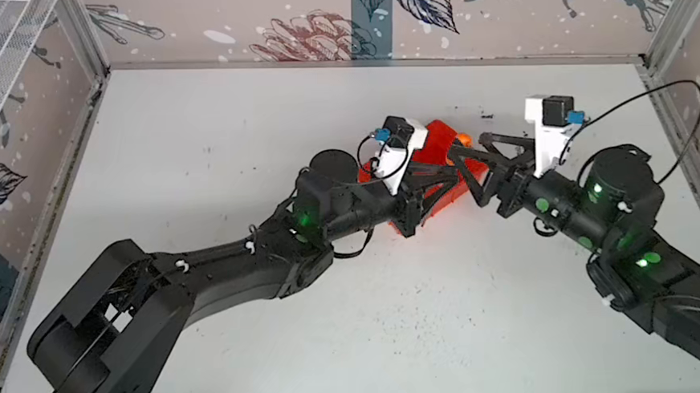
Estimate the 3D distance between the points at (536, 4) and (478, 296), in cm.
60.2
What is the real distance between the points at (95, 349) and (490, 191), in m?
0.432
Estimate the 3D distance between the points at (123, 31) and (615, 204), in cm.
99.8
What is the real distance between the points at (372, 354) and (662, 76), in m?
0.881
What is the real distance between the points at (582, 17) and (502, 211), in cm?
68.8
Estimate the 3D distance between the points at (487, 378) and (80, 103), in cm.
94.7
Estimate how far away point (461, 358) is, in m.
0.851
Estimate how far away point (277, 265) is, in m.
0.613
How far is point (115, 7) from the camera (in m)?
1.168
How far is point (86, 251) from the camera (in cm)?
96.7
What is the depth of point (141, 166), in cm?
107.4
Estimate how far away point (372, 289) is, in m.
0.920
